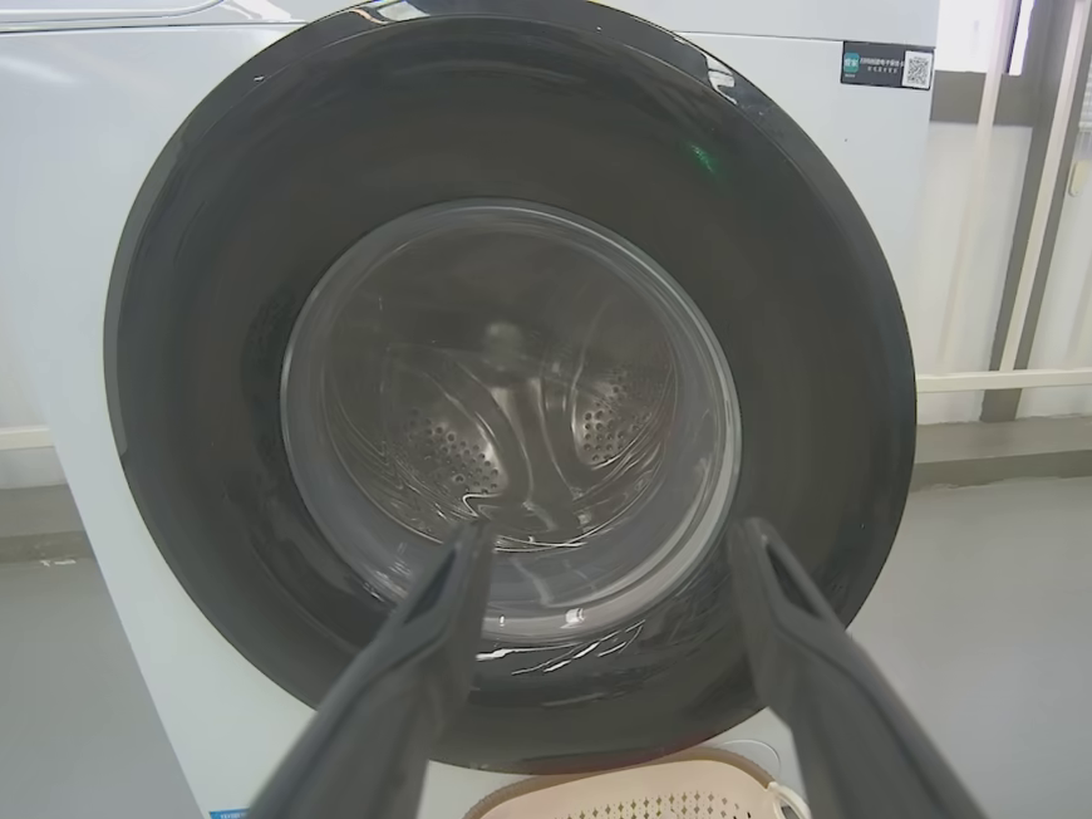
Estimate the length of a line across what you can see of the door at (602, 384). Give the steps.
Real span ≈ 46.1 cm
Endpoints: (106, 397), (912, 377)
Apparent span = √((912 - 106)² + (397 - 377)²) = 806 px
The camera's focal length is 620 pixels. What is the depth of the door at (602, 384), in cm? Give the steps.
Distance = focal length × real span / apparent span = 620 × 46.1 / 806 = 35.5 cm
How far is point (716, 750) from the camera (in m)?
0.560
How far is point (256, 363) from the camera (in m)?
0.379
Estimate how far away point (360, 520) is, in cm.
46.1
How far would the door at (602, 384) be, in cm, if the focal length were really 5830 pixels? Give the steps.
Distance = focal length × real span / apparent span = 5830 × 46.1 / 806 = 333.5 cm
